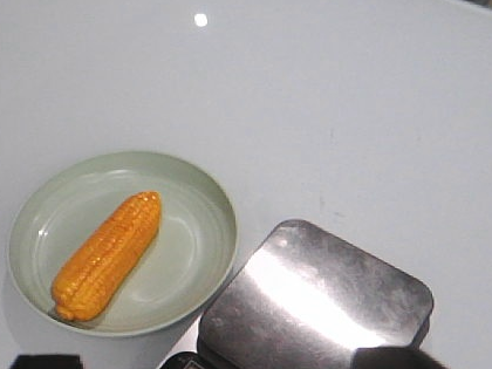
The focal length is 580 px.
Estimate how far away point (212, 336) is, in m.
0.42
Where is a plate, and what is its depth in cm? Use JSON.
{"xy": [188, 262], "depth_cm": 49.6}
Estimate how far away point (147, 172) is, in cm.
55.1
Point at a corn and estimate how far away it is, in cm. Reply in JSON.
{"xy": [94, 272], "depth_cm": 44.6}
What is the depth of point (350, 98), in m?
0.64
